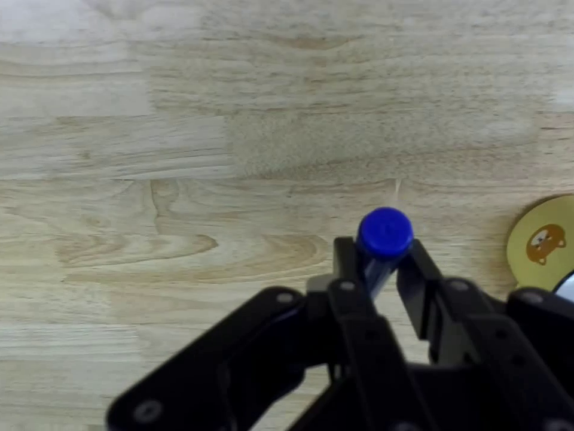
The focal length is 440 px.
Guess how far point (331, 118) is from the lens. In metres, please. 0.317 metres, roughly.
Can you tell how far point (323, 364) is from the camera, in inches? That's 5.0 inches.
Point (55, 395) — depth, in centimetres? Close to 48.6 centimetres.
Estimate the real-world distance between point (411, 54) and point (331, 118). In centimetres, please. About 6.8 centimetres.
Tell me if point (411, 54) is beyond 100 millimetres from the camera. yes
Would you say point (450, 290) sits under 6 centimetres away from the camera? no
